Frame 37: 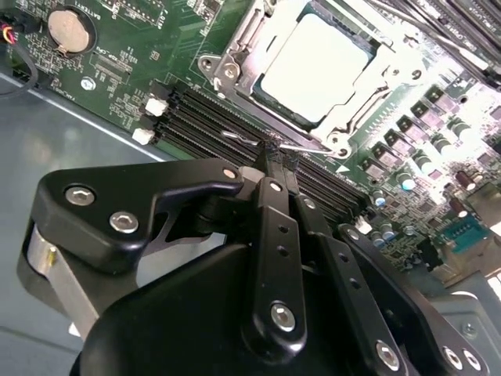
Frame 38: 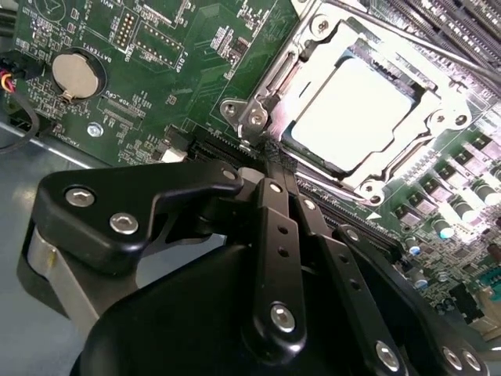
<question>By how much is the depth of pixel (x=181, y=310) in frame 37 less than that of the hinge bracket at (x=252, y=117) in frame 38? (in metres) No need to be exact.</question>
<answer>0.08m</answer>
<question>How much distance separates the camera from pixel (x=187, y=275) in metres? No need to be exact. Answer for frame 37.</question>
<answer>about 0.07m</answer>
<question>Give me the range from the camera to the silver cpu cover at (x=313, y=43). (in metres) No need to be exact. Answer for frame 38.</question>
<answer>about 0.13m</answer>
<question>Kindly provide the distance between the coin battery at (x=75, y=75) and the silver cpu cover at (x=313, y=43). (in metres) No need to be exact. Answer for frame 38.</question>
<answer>about 0.10m</answer>
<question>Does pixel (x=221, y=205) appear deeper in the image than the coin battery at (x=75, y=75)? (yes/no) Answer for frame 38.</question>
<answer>no</answer>
